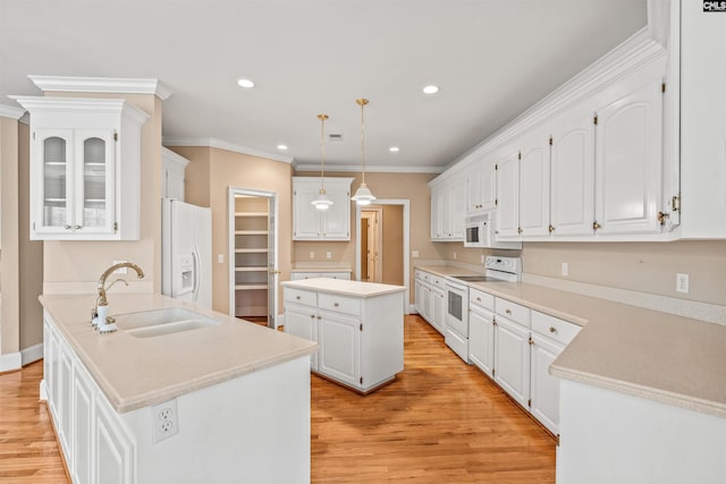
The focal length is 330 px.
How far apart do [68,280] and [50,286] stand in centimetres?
14

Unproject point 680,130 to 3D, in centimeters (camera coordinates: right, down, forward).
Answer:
(107, -38, 112)

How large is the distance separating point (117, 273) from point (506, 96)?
3.80m

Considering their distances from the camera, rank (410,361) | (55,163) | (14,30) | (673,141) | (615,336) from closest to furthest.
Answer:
(673,141) < (615,336) < (14,30) < (55,163) < (410,361)

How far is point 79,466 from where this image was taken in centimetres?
158

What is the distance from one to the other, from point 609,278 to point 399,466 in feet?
6.51

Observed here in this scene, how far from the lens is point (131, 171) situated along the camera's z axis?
271 centimetres

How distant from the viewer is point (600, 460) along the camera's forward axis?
1114mm

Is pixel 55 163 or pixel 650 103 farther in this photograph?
pixel 55 163

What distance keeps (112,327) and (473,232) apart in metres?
3.63

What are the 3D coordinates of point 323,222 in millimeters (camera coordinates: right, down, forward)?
(-652, -321, 5492)

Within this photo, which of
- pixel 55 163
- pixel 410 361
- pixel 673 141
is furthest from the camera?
pixel 410 361

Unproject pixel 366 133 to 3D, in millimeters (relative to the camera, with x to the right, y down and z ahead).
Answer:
(49, -1354, 4102)

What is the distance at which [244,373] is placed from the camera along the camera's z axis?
3.95ft

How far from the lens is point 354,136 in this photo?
4262 mm

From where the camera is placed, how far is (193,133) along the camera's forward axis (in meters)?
4.08

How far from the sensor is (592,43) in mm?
2211

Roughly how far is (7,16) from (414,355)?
4295 millimetres

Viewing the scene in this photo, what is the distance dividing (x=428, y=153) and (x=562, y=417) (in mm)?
4356

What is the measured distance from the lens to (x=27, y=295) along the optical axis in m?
3.54

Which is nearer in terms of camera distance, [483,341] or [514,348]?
[514,348]

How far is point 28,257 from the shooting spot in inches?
139

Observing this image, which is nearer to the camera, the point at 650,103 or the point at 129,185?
the point at 650,103
